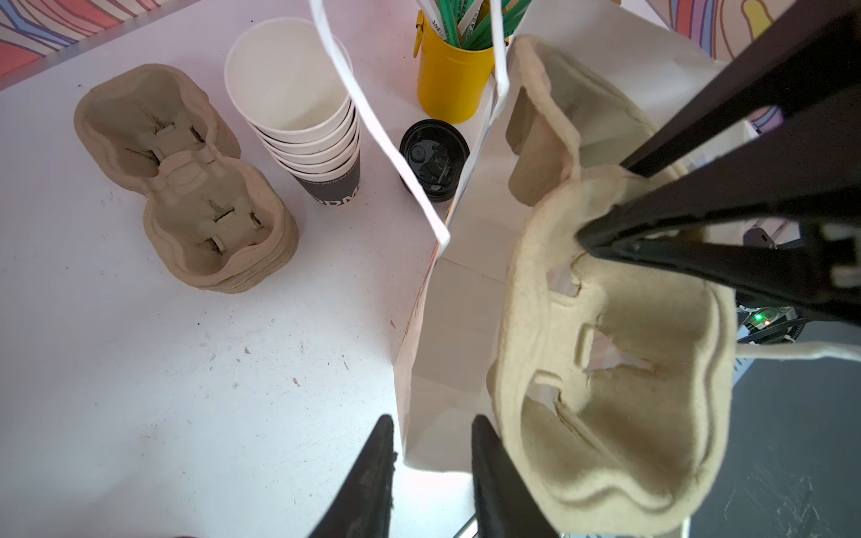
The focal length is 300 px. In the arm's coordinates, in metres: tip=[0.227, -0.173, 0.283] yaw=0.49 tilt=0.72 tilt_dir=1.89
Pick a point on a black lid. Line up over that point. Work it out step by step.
Black lid: at (435, 148)
Going straight down, the gripper lands at: (398, 368)
Error right in the picture ~ 0.039 m
Error up in the picture ~ 0.248 m
Picture right, in the arm's axes = (cos(yaw), sin(yaw)) = (cos(0.49), sin(0.49)) = (0.882, 0.471)
Picture up, in the arm's axes = (-sin(yaw), cos(yaw)) = (-0.471, 0.882)
Move = error right * picture right + error up * picture up = 0.039 * (0.882, 0.471) + 0.248 * (-0.471, 0.882) = (-0.082, 0.237) m
New position = tip + move = (0.227, -0.173) + (-0.082, 0.237) = (0.145, 0.064) m
Length of the move = sqrt((-0.082)**2 + 0.237**2) = 0.251 m
Lined up before the move (within 0.02 m)? 0.251 >= 0.02, so no
